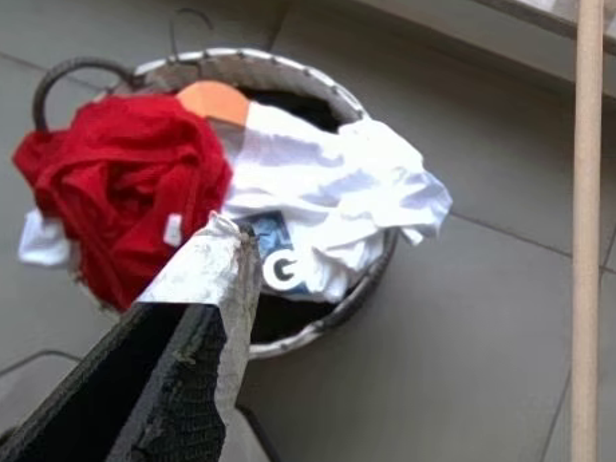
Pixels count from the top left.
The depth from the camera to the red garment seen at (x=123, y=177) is 96.3 centimetres.
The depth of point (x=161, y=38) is 140.9 centimetres.
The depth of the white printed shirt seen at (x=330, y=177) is 98.8 centimetres.
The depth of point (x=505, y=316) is 128.1 centimetres.
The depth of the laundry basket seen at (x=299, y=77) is 104.4 centimetres.
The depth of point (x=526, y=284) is 128.4 centimetres.
